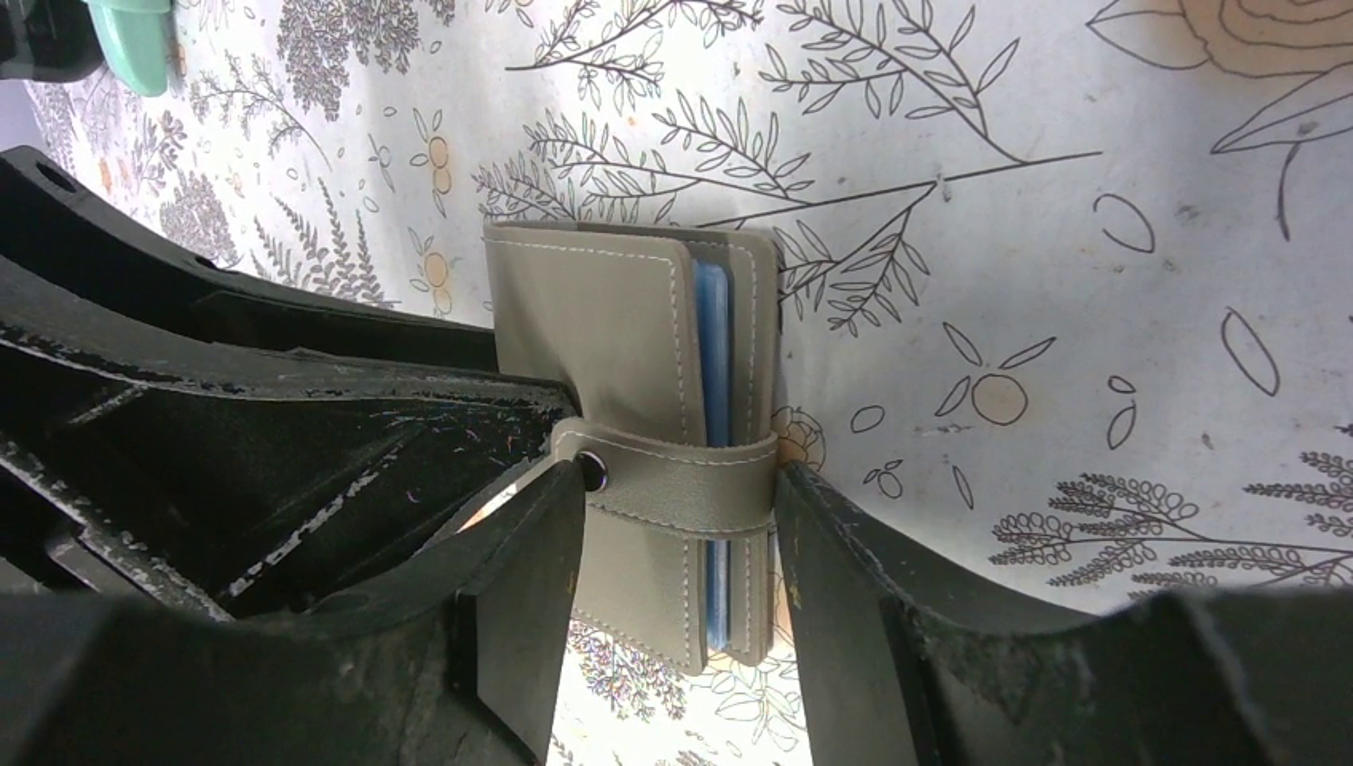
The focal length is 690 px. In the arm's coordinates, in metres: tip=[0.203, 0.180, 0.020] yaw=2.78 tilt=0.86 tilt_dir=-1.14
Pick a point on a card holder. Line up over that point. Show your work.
Card holder: at (589, 280)
Spot straight below the gripper: (679, 475)
Gap right in the picture ≈ -0.022 m
Gap up in the picture ≈ 0.040 m
Picture right, in the arm's axes = (cos(yaw), sin(yaw)) = (cos(2.78), sin(2.78)) = (-0.935, 0.354)
Picture up, in the arm's axes = (-sin(yaw), cos(yaw)) = (-0.354, -0.935)
Move = gap right × picture right + gap up × picture up = -0.022 × (-0.935, 0.354) + 0.040 × (-0.354, -0.935) = (0.006, -0.045) m
Goal = tip + move = (0.203, 0.180) + (0.006, -0.045) = (0.209, 0.135) m
Length of the move = √(0.006² + (-0.045)²) = 0.045 m
Lined up before moving (within 0.02 m)? 0.045 ≥ 0.02, so no
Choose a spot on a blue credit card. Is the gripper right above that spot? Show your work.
Blue credit card: at (712, 278)
Spot straight below the gripper: (679, 475)
Gap right in the picture ≈ 0.002 m
Gap up in the picture ≈ 0.042 m
Picture right, in the arm's axes = (cos(yaw), sin(yaw)) = (cos(2.78), sin(2.78)) = (-0.935, 0.354)
Picture up, in the arm's axes = (-sin(yaw), cos(yaw)) = (-0.354, -0.935)
Move = gap right × picture right + gap up × picture up = 0.002 × (-0.935, 0.354) + 0.042 × (-0.354, -0.935) = (-0.017, -0.039) m
Goal = tip + move = (0.203, 0.180) + (-0.017, -0.039) = (0.186, 0.141) m
Length of the move = √((-0.017)² + (-0.039)²) = 0.043 m
Lined up (within 0.02 m)? 0.043 ≥ 0.02, so no
